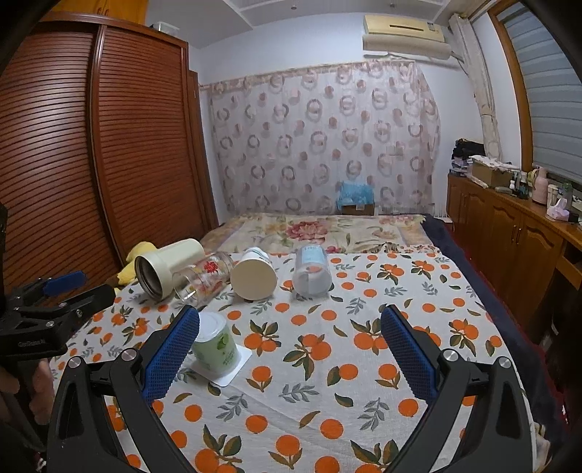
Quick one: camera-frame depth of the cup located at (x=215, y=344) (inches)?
7.9 in
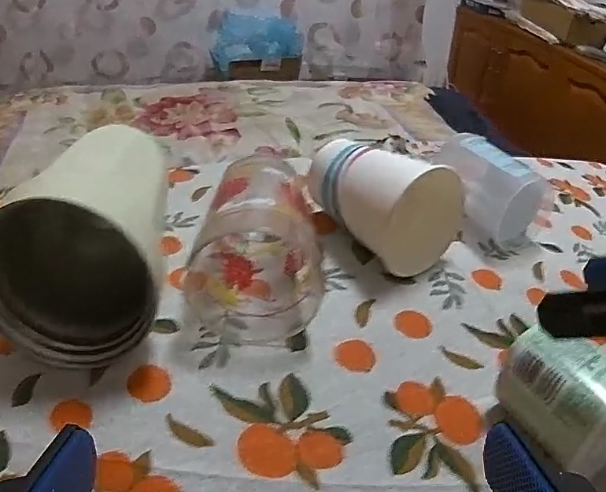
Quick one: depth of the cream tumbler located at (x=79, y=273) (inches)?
9.6 in
